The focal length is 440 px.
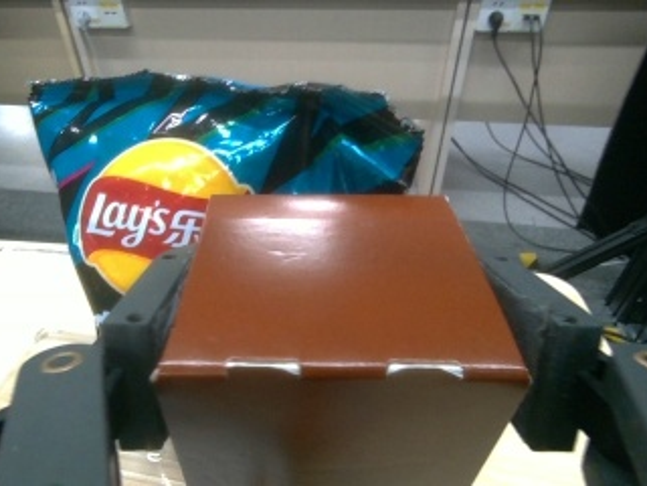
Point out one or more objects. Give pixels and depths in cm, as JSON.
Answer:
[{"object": "blue chip bag", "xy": [195, 160], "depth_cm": 13.7}]

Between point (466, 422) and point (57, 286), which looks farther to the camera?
point (57, 286)

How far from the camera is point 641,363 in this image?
0.227 ft

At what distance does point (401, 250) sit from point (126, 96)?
4.85 inches

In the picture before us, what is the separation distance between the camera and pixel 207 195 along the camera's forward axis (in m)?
0.14

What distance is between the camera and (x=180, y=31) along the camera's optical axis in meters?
1.28

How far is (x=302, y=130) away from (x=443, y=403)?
0.09 m

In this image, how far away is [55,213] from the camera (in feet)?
4.92

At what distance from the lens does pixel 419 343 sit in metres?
0.07

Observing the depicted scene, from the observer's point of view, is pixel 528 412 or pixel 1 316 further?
pixel 1 316

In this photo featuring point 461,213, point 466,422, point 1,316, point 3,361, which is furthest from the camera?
point 461,213

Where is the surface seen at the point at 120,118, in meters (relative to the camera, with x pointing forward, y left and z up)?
(0.149, 0.071, 0.044)

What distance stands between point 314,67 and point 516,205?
2.870ft

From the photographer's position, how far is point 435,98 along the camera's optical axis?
1386 mm

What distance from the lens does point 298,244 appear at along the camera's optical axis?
8.6cm

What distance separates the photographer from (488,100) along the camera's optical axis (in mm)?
1362

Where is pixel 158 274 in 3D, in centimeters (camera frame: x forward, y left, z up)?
(8.4, 3.2, -0.6)

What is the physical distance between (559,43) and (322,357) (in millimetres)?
1457
